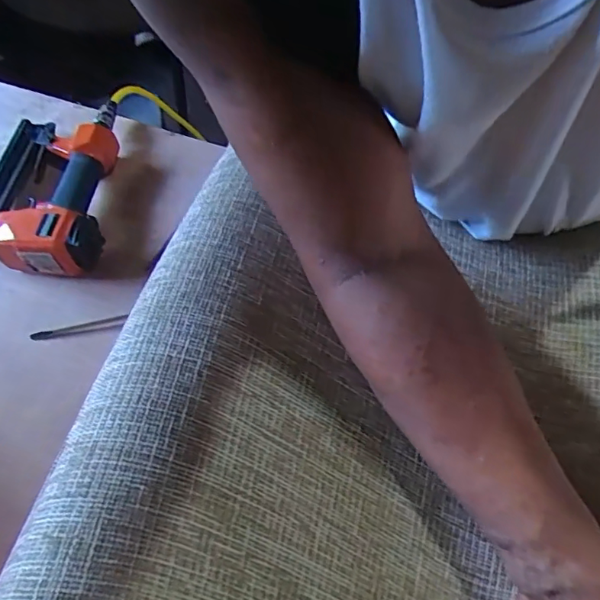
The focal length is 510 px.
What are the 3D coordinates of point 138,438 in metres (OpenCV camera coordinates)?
(-0.090, 0.078, 0.281)

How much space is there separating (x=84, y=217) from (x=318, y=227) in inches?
13.91

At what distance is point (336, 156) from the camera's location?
28.3 centimetres

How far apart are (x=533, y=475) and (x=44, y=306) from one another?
1.701ft

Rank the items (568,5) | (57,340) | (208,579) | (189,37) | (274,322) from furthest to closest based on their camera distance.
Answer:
(57,340) → (274,322) → (208,579) → (189,37) → (568,5)

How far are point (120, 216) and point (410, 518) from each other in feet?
1.52

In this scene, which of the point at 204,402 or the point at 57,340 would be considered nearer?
the point at 204,402

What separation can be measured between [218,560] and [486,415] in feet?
0.57

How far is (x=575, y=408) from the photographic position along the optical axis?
369 millimetres

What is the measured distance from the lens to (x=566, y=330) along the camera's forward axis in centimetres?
40.5

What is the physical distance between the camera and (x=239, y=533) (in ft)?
0.94

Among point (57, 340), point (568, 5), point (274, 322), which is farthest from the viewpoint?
point (57, 340)

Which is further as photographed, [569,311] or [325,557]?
[569,311]

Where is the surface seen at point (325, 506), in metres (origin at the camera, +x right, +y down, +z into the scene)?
(0.016, 0.131, 0.317)

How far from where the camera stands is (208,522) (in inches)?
11.02

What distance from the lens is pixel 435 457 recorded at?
312 mm

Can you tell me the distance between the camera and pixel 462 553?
337 mm

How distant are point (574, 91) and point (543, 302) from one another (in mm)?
205

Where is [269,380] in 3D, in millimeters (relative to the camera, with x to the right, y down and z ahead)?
(-20, 52, 328)

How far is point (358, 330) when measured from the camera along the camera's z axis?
1.035ft

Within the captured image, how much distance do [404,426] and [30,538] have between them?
221mm

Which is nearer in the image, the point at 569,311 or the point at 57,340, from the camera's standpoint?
the point at 569,311

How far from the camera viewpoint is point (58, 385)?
52.7 cm
